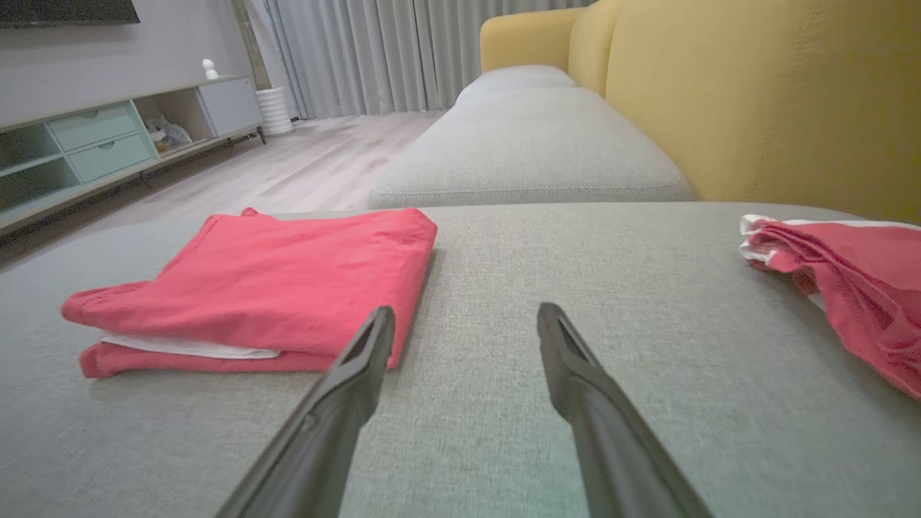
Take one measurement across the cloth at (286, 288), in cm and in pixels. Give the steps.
Real span ≈ 21.9 cm
Edge pixels: (71, 296), (421, 284)
Apparent span = √((421 − 71)² + (296 − 284)²) = 350 px
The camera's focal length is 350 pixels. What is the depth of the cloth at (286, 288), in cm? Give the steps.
Depth = focal length × real span / apparent span = 350 × 21.9 / 350 = 21.9 cm
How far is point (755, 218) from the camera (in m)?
0.246
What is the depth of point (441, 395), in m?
0.184
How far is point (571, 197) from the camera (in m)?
0.548
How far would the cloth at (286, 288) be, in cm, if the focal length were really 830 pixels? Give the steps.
Depth = focal length × real span / apparent span = 830 × 21.9 / 350 = 51.9 cm
